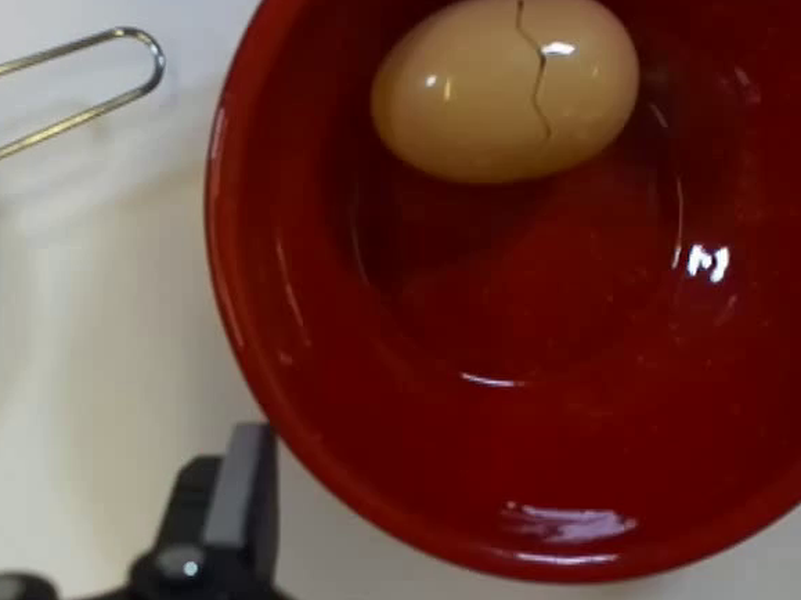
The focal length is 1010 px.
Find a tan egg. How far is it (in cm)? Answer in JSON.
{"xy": [505, 85], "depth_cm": 20.8}
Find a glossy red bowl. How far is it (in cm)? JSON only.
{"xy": [581, 444], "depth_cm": 24.6}
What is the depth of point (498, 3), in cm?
21.2
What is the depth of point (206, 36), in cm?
25.9
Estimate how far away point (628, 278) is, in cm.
26.7
